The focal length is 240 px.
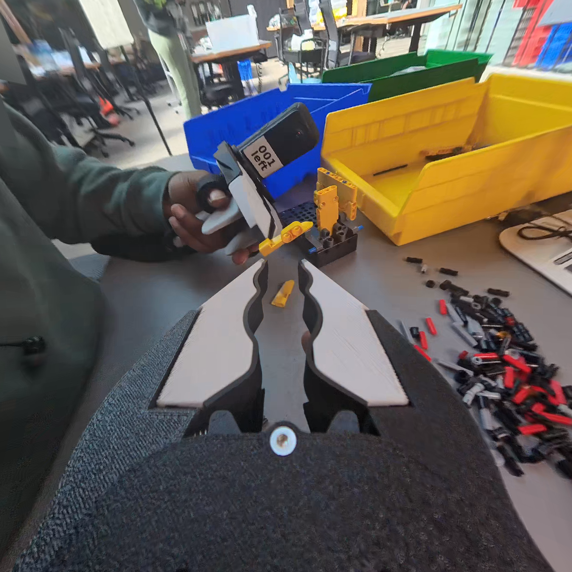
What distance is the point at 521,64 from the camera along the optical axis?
133.36 inches

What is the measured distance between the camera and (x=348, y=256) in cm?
29.1

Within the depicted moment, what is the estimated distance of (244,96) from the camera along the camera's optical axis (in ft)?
8.145

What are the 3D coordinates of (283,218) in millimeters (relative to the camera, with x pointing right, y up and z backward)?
(-4, 90, -323)

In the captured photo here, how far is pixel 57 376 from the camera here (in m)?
0.205

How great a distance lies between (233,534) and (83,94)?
4465 millimetres

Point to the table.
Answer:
(356, 294)

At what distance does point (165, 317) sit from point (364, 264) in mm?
233

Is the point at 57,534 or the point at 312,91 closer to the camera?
the point at 57,534

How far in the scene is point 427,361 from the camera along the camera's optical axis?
7.4cm

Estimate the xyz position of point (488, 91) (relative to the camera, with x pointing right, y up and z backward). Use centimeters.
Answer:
(32.1, 30.9, -38.0)

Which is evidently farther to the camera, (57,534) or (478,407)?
(478,407)

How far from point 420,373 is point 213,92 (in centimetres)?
332.8

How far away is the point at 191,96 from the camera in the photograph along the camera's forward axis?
246.5cm

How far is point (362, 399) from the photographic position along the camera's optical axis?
0.064 meters

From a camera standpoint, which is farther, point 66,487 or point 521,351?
point 521,351

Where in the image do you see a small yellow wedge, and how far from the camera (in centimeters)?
[283,293], 26.0 centimeters

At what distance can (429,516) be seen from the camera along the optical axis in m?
0.042

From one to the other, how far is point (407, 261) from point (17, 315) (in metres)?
0.364
